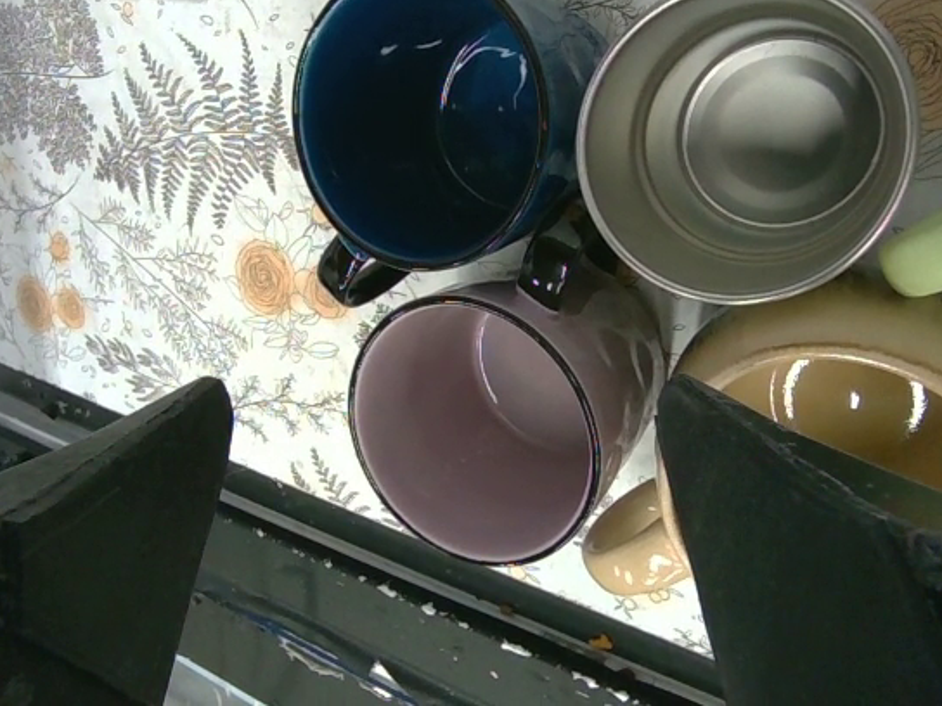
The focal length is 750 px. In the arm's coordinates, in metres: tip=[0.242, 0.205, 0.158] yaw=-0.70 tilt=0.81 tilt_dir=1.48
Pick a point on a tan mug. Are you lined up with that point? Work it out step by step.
Tan mug: at (875, 350)
Going straight down, the gripper lands at: (663, 263)
Error right in the picture ≈ 0.073 m
Error up in the picture ≈ 0.002 m
Picture right, in the arm's axes = (cos(yaw), sin(yaw)) = (cos(-0.70), sin(-0.70)) = (0.765, -0.644)
Picture up, in the arm's axes = (-sin(yaw), cos(yaw)) = (0.644, 0.765)
Move = error right × picture right + error up × picture up = 0.073 × (0.765, -0.644) + 0.002 × (0.644, 0.765) = (0.057, -0.045) m
Goal = tip + move = (0.242, 0.205) + (0.057, -0.045) = (0.299, 0.160) m
Length of the move = √(0.057² + (-0.045)²) = 0.073 m
Lined up (within 0.02 m)? 0.073 ≥ 0.02, so no
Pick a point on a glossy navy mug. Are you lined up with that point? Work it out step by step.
Glossy navy mug: at (447, 64)
Going straight down, the gripper lands at: (663, 263)
Error right in the picture ≈ -0.082 m
Error up in the picture ≈ 0.073 m
Picture right, in the arm's axes = (cos(yaw), sin(yaw)) = (cos(-0.70), sin(-0.70)) = (0.765, -0.644)
Picture up, in the arm's axes = (-sin(yaw), cos(yaw)) = (0.644, 0.765)
Move = error right × picture right + error up × picture up = -0.082 × (0.765, -0.644) + 0.073 × (0.644, 0.765) = (-0.016, 0.109) m
Goal = tip + move = (0.242, 0.205) + (-0.016, 0.109) = (0.226, 0.314) m
Length of the move = √((-0.016)² + 0.109²) = 0.110 m
Lined up (within 0.02 m)? 0.110 ≥ 0.02, so no
